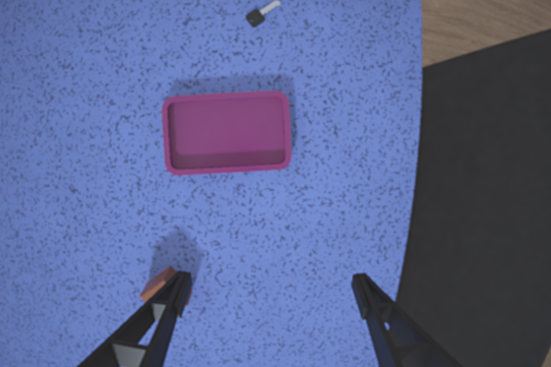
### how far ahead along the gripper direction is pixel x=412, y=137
26.7 centimetres.

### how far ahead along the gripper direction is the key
27.4 centimetres.

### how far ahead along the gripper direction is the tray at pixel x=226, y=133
24.4 centimetres.

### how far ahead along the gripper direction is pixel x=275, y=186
24.0 centimetres.

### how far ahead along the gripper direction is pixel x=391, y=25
29.2 centimetres.

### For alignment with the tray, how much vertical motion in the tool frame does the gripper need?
Up by 0.4 centimetres.

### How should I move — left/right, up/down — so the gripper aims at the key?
Left by 1.6 centimetres, up by 13.7 centimetres.

